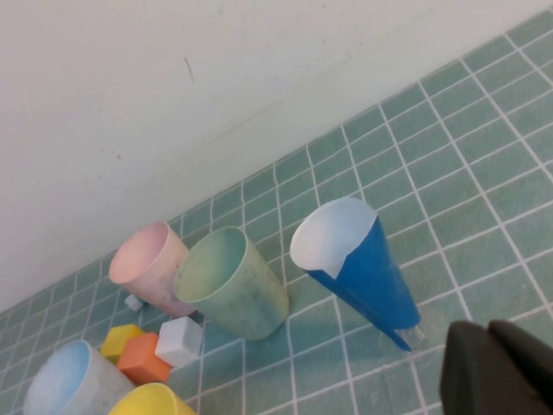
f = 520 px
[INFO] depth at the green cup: 0.42m
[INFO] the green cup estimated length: 0.11m
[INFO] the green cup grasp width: 0.07m
